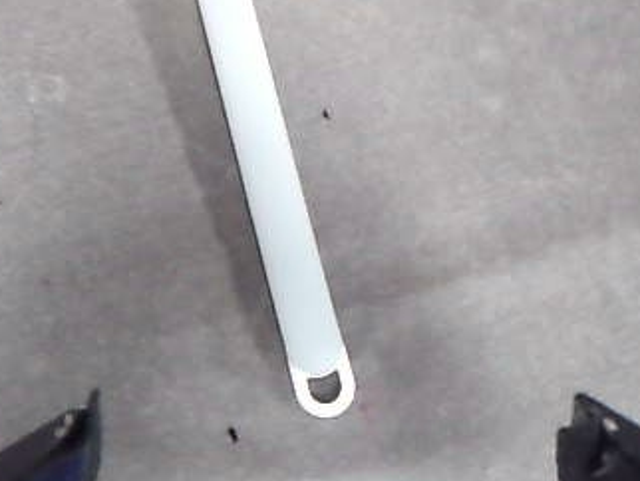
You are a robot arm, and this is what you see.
[request] Compute the depth of pixel (362, 165) in camera coordinates. (in inches) Just the number.
[reply] 12.8
[request] Taking depth into account, what's the distance between pixel (342, 132) and pixel (478, 478)? (in inches) Just the number.
[reply] 5.1
[request] What's the camera's distance to pixel (623, 185)? (in inches) Just the number.
[reply] 13.2
[request] please estimate depth for pixel (342, 132)
(in inches) Just the number.
[reply] 13.0
[request] How far is pixel (623, 185) located from pixel (275, 6)? (in inches) Just the number.
[reply] 5.8
